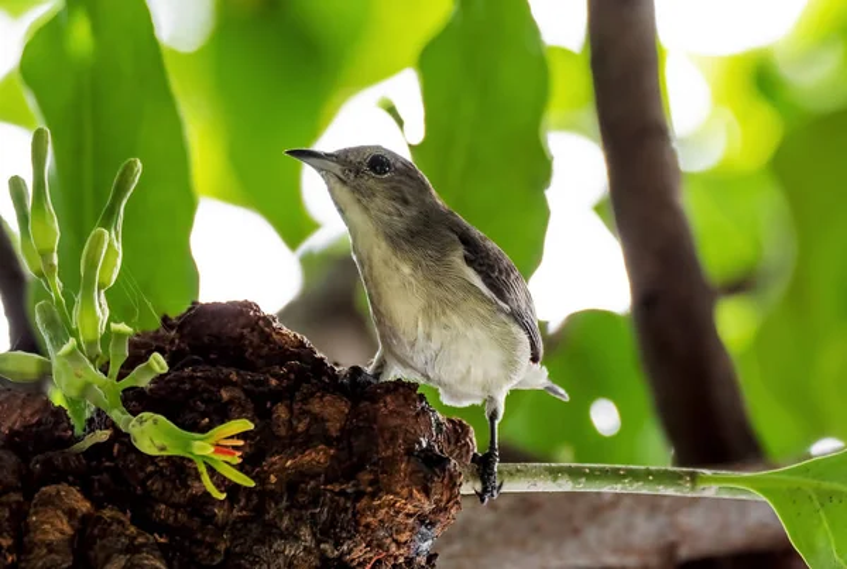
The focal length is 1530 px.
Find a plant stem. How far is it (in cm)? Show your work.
Pixel: (606, 480)
Edge pixels: (465, 475), (758, 497)
Span in pixels = sqrt((758 - 465)^2 + (497 - 475)^2) = 294 px
Physical span: about 5.2 cm
Distance = focal length * physical span / span in pixels = 1530 * 5.2 / 294 = 27.1 cm
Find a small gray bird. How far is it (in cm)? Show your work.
Pixel: (436, 290)
Edge pixels: (346, 148), (499, 490)
Span in pixels = sqrt((499 - 346)^2 + (490 - 148)^2) = 375 px
Physical span: about 8.0 cm
Distance = focal length * physical span / span in pixels = 1530 * 8.0 / 375 = 32.6 cm
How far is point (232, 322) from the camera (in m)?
0.254
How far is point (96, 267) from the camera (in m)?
0.229
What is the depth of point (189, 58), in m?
0.445
